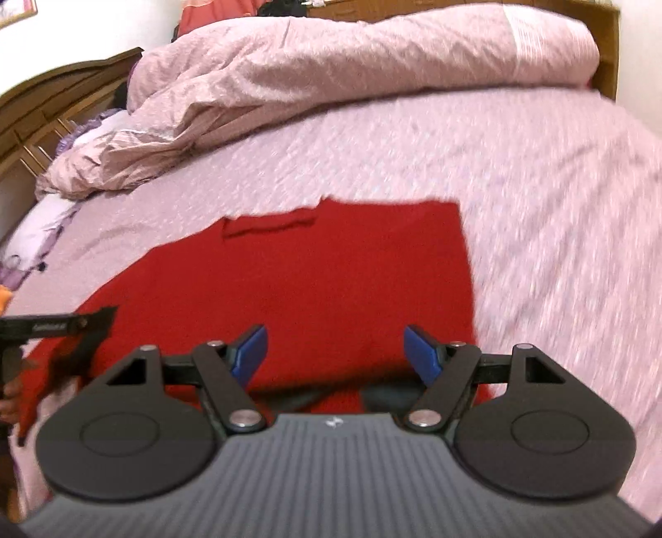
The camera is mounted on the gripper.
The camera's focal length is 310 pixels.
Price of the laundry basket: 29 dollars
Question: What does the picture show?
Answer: A red garment is laid out on a bed with pink bedding, with a gripper in the foreground and part of another at the left edge.

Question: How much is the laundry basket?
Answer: 29 dollars

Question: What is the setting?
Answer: A bed in a bedroom

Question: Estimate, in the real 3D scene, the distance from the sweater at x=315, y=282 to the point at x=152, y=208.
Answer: About 0.442 m apart.

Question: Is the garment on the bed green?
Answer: No, the garment on the bed is red.

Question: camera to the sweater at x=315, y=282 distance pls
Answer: Around 0.267 m.

